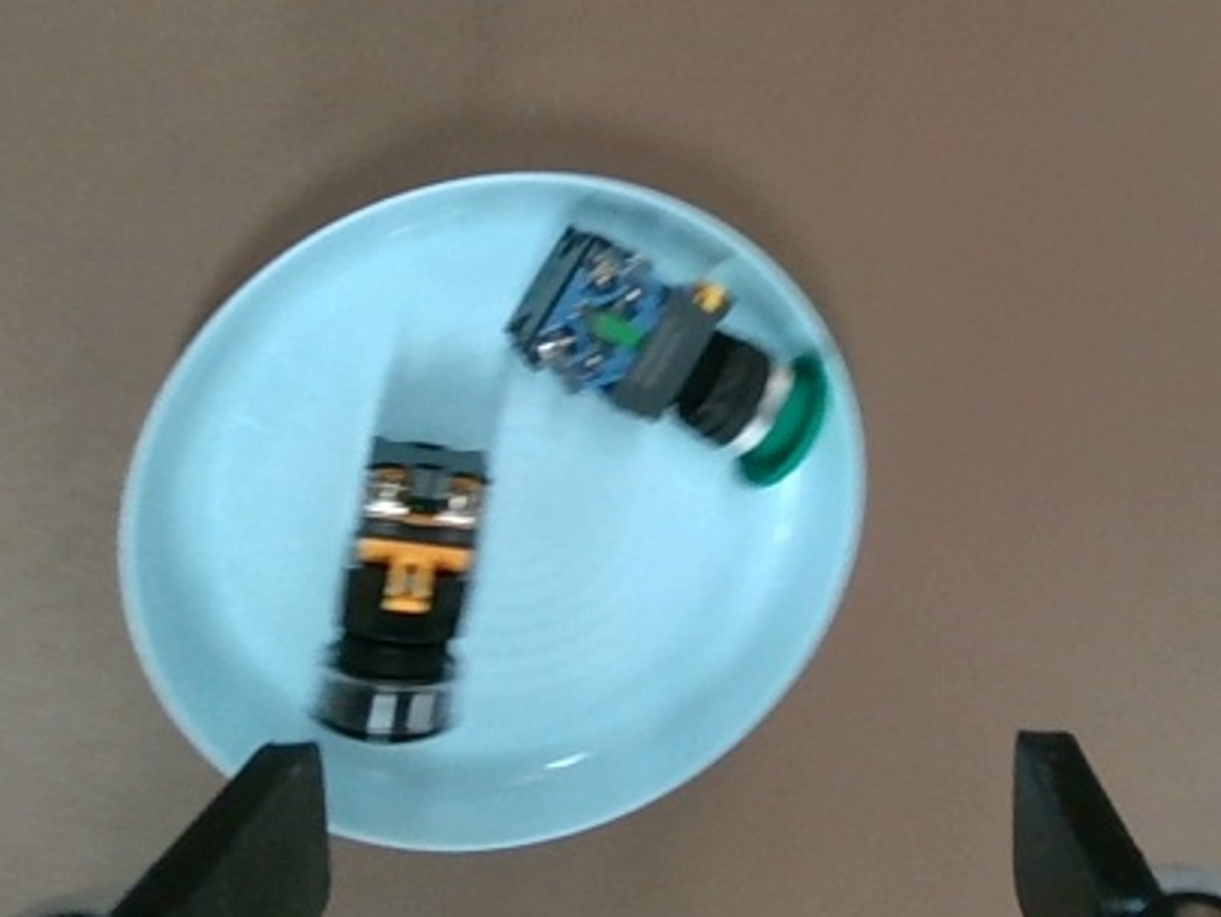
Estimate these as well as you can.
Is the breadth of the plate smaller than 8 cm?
No
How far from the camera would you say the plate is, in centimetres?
About 34 cm
